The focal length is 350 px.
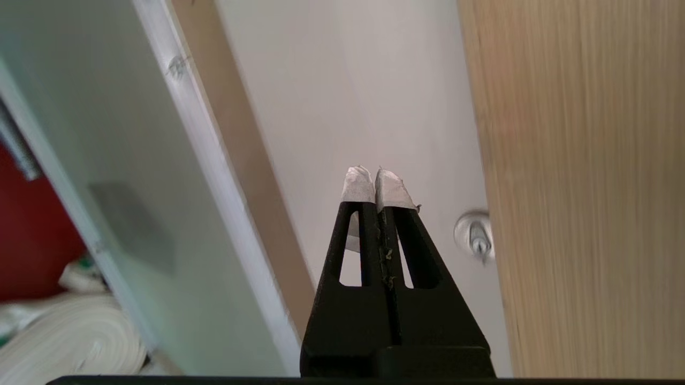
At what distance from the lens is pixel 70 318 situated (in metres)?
0.596

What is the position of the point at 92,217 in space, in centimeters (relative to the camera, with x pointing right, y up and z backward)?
(-41.9, -4.0, -56.8)

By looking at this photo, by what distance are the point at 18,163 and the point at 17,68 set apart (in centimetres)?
18.8

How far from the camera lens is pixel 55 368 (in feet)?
1.893

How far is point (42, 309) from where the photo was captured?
57.5 cm

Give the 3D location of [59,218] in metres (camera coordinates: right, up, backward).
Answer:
(-0.566, -0.051, -0.677)

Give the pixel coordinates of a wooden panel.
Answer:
(577, 177)

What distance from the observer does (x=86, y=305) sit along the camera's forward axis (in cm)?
61.8

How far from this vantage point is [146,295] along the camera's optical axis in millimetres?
596

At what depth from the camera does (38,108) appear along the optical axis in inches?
20.01

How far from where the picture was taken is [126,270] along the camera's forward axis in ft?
1.943

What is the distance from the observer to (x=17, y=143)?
573 millimetres

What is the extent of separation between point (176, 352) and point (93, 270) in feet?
0.740

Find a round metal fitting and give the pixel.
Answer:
(474, 233)
